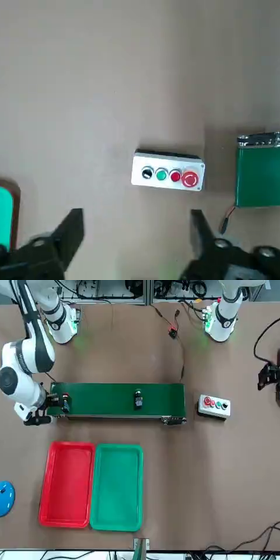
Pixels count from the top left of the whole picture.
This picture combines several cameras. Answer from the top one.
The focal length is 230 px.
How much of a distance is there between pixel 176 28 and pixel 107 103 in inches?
9.51

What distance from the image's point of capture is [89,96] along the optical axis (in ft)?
1.86

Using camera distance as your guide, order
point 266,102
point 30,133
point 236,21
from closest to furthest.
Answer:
1. point 236,21
2. point 266,102
3. point 30,133

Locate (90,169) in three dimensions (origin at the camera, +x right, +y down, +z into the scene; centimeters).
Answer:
(-13.0, 7.9, 60.8)

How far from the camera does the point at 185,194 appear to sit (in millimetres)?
613

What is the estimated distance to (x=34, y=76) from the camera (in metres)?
0.56

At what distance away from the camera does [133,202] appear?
0.62 metres

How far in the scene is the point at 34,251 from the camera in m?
0.10

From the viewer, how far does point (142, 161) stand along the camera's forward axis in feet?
1.74

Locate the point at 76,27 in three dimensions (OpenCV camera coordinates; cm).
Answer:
(-14.7, -26.2, 53.5)

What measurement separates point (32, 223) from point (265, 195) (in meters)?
0.63

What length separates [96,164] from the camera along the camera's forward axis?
0.60 meters

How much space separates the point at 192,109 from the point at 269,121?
0.20m

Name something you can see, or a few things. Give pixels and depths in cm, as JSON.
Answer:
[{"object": "control box", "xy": [167, 174], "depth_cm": 52.3}]

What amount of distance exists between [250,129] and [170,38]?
303 mm

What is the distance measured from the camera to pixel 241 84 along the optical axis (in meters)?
0.55

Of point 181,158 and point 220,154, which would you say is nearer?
point 181,158

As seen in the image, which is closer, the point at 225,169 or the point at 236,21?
the point at 236,21
